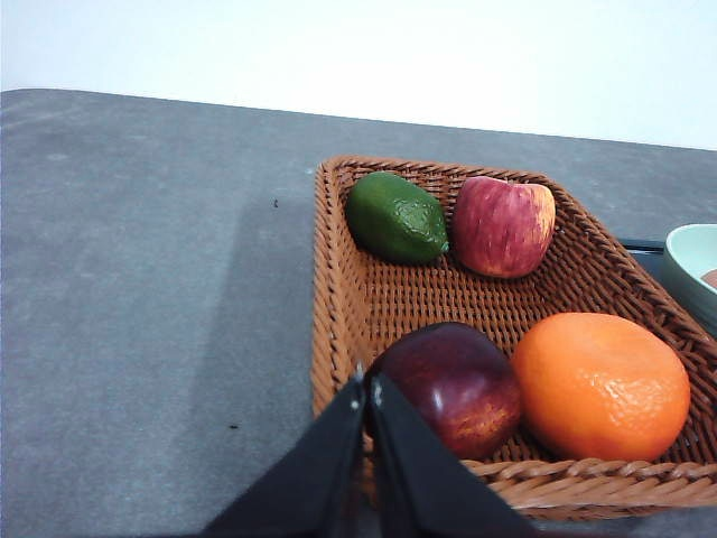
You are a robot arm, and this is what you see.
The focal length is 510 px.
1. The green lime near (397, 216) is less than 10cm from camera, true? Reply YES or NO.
NO.
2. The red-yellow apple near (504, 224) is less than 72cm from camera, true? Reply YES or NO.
YES.
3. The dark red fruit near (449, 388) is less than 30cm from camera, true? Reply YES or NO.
YES.
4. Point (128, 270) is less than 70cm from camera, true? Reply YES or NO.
YES.
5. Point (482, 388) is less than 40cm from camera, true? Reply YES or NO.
YES.
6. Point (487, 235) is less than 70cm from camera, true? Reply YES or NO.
YES.
